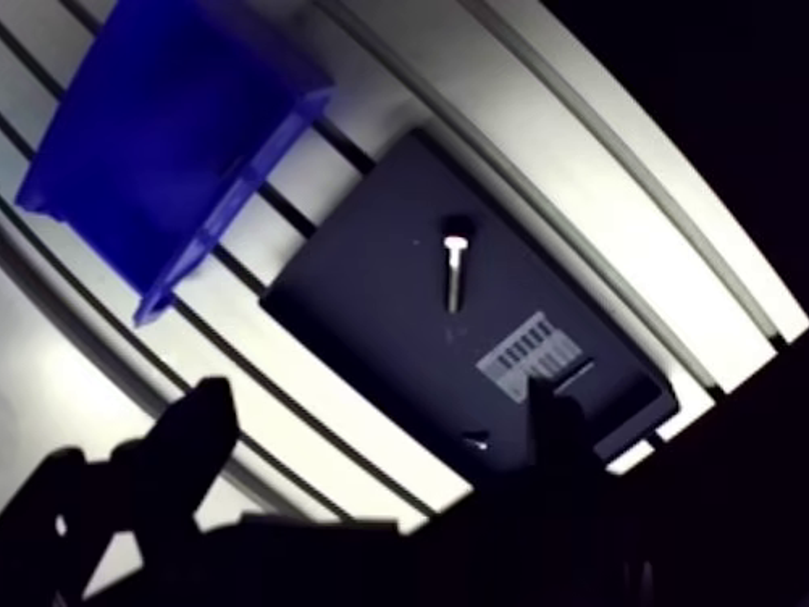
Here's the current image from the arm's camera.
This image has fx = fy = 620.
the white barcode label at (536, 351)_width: 2 inches.
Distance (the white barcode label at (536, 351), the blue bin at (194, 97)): 10 inches.
